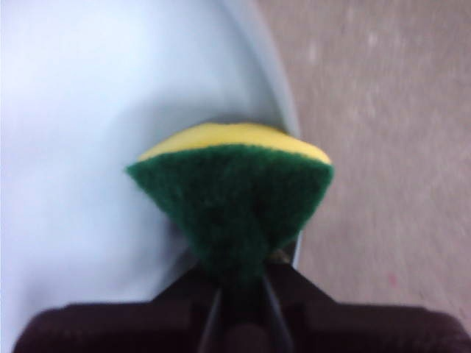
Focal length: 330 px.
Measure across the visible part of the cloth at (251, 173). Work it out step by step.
Actual size ~ 4.5 cm
Opposite edges: (182, 230), (295, 138)
Apparent size = sqrt((295 - 182)**2 + (230 - 138)**2) = 146 px
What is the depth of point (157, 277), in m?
0.191
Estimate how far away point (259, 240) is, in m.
0.094
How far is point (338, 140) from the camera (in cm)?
35.6
